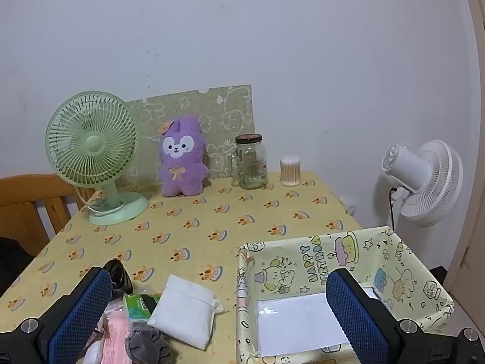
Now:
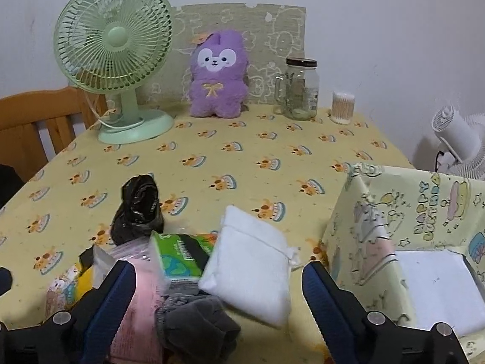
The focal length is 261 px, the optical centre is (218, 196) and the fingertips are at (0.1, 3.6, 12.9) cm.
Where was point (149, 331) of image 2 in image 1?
[124, 352]
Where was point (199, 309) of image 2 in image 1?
[144, 334]
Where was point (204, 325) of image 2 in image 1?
[147, 343]
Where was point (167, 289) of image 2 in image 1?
[132, 326]
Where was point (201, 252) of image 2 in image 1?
[154, 305]
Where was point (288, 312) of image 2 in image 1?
[210, 340]
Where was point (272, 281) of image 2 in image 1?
[197, 321]
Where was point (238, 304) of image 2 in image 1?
[173, 334]
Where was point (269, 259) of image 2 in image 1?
[195, 308]
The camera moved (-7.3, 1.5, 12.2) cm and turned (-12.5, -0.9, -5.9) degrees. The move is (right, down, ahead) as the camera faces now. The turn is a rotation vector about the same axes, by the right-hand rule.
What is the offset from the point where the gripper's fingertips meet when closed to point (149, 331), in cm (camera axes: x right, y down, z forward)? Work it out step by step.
In image 1: (124, 352)
Lens distortion: too large to triangulate
Estimated depth ≈ 17.1 cm
Right of the camera ≈ -5.1 cm
Down from the camera ≈ 10.1 cm
From the fingertips = (right, down, depth) - fingertips = (-5.1, 10.1, 17.1) - (0.1, 3.6, 12.9) = (-5.2, 6.5, 4.2) cm
Between the fingers? no
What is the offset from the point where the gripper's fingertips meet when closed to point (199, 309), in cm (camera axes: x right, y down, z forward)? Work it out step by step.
In image 1: (144, 334)
Lens distortion: too large to triangulate
Estimated depth ≈ 14.1 cm
Right of the camera ≈ -1.1 cm
Down from the camera ≈ 6.5 cm
From the fingertips = (right, down, depth) - fingertips = (-1.1, 6.5, 14.1) - (0.1, 3.6, 12.9) = (-1.2, 2.9, 1.2) cm
Between the fingers? no
